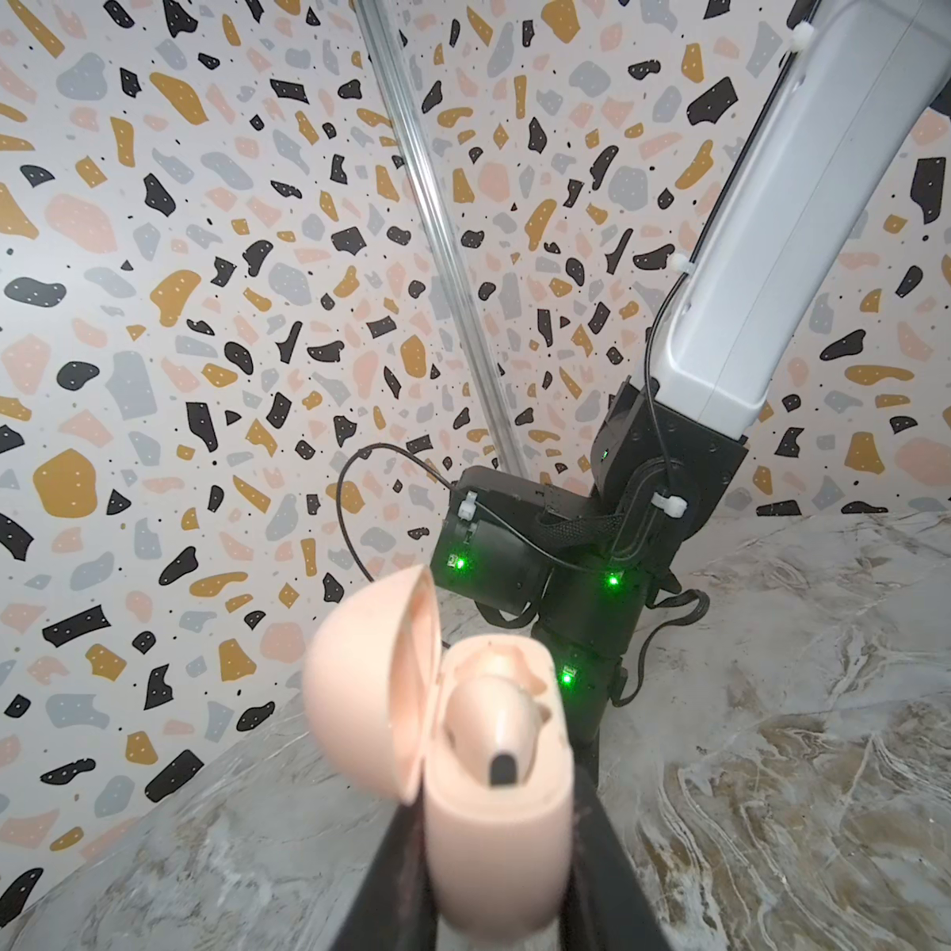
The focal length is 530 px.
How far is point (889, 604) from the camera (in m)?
0.481
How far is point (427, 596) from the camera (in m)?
0.096
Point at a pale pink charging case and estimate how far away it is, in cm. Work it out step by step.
Position in the image: (381, 678)
Edge pixels: (394, 799), (555, 682)
Apparent size = √((555 − 394)² + (799 − 682)²) = 199 px
True size ≈ 2.7 cm
Depth = focal length × true size / apparent size = 530 × 2.7 / 199 = 7.2 cm
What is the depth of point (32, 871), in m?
0.521
